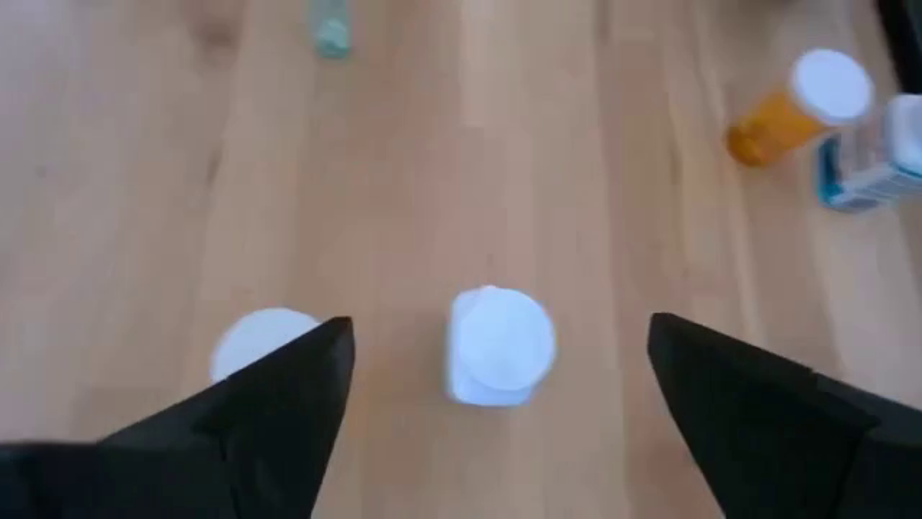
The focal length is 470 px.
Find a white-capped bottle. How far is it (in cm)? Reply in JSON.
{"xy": [502, 346], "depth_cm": 17.7}
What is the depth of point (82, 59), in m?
0.280
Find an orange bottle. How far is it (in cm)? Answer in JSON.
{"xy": [797, 107], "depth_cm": 25.9}
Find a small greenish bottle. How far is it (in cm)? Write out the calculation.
Position in the image: (332, 29)
Edges: (311, 29), (350, 29)
Size in the image = 350 − 311 = 39 px
Actual size ≈ 2.4 cm
Depth = focal length × actual size / size in the image = 470 × 2.4 / 39 = 28.9 cm
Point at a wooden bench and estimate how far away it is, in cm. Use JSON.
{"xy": [431, 159], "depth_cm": 28.8}
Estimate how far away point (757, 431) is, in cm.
7.3
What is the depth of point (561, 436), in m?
0.250
